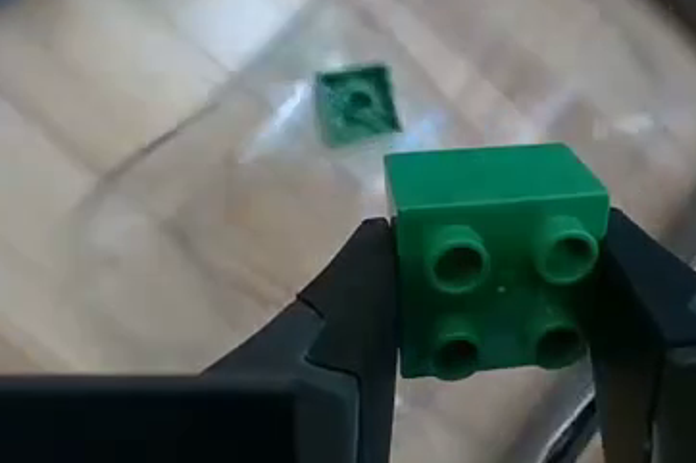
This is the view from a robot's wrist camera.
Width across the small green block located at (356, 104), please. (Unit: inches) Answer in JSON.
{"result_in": 1.3}
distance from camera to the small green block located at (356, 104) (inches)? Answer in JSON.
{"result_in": 10.5}
